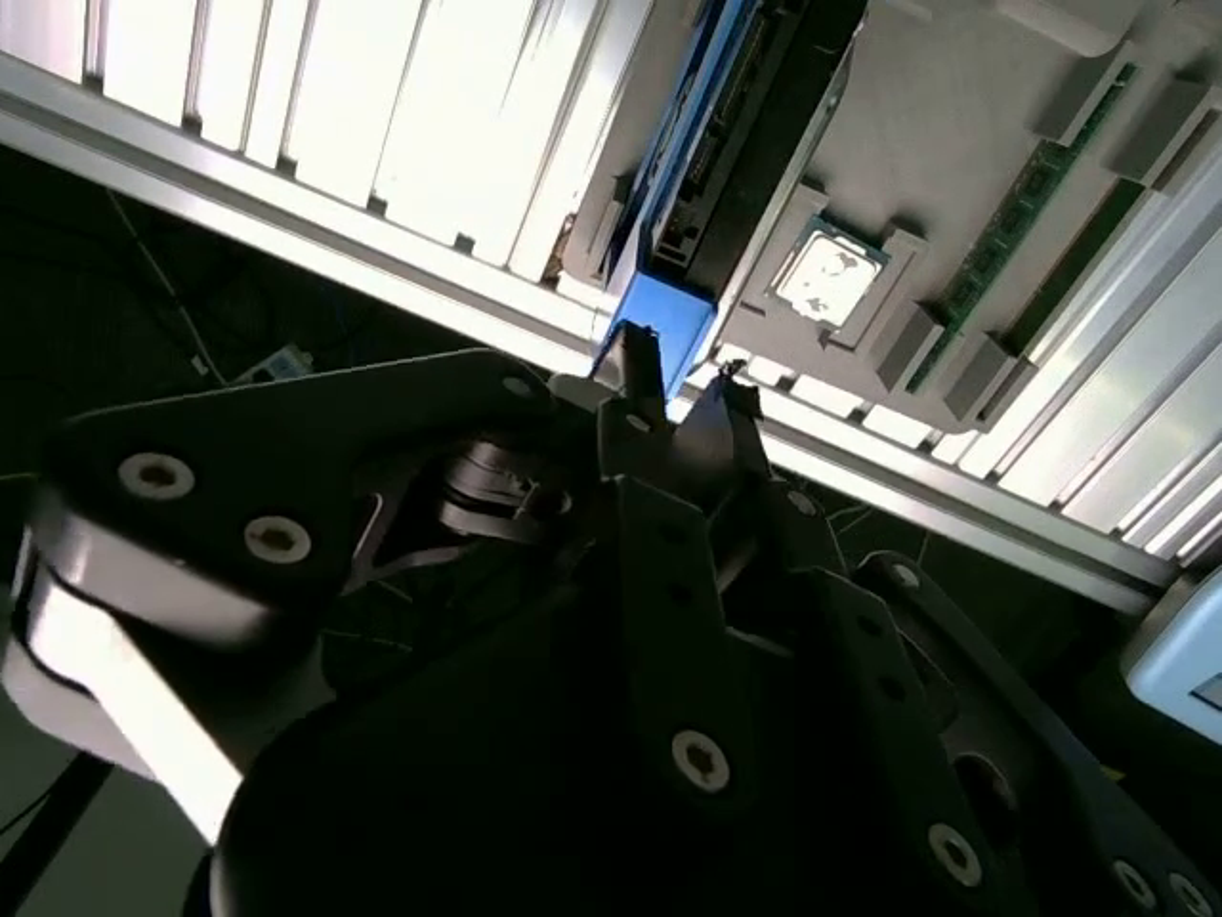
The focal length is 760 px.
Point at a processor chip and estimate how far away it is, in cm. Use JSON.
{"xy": [825, 277], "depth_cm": 30.6}
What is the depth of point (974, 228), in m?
0.304
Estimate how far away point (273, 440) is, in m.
0.082
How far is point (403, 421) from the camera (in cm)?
9.5
